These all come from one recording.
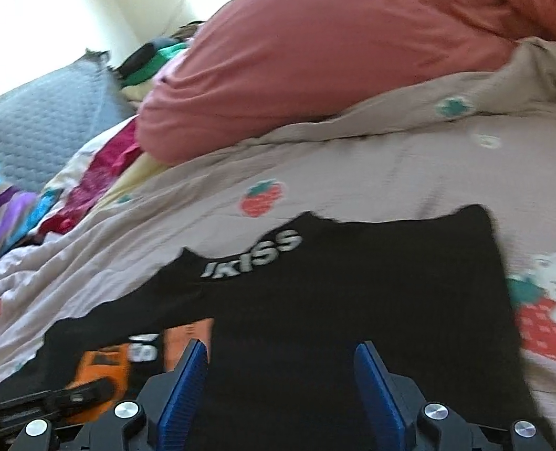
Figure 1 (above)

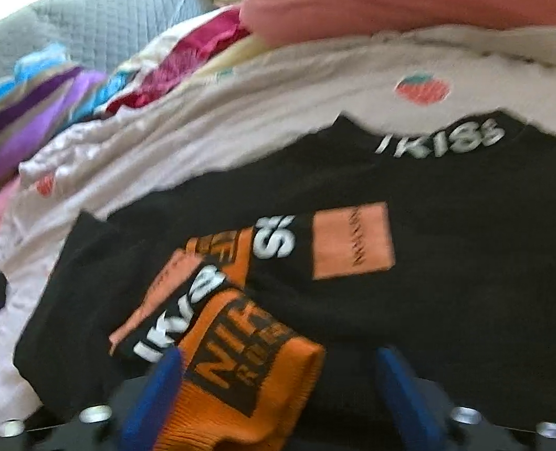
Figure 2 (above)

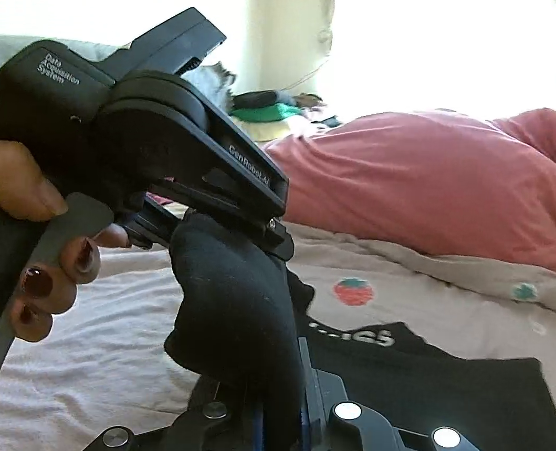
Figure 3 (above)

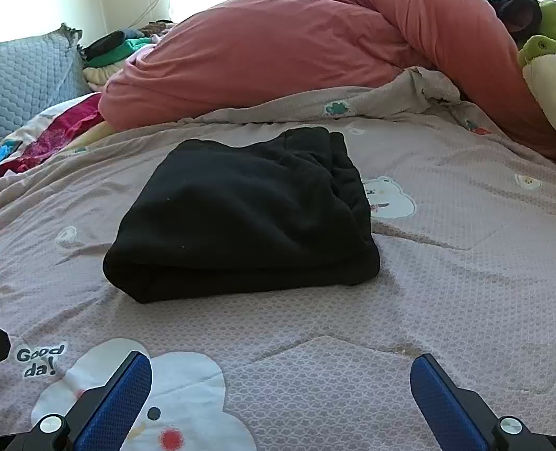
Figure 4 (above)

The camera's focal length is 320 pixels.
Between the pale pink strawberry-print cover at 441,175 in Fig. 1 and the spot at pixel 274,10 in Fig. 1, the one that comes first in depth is the pale pink strawberry-print cover at 441,175 in Fig. 1.
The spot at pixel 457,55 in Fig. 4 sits 17.1 in from the camera.
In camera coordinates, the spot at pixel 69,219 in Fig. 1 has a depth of 26.8 in.
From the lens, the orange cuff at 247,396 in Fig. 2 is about 4.2 in away.
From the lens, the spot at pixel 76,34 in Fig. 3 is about 40.2 in away.
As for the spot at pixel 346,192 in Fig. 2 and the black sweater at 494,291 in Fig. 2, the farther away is the spot at pixel 346,192 in Fig. 2.
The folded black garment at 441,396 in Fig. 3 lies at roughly 8.4 in from the camera.
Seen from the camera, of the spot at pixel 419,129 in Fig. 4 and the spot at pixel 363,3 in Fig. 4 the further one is the spot at pixel 363,3 in Fig. 4.
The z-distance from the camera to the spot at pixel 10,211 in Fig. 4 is 17.2 in.
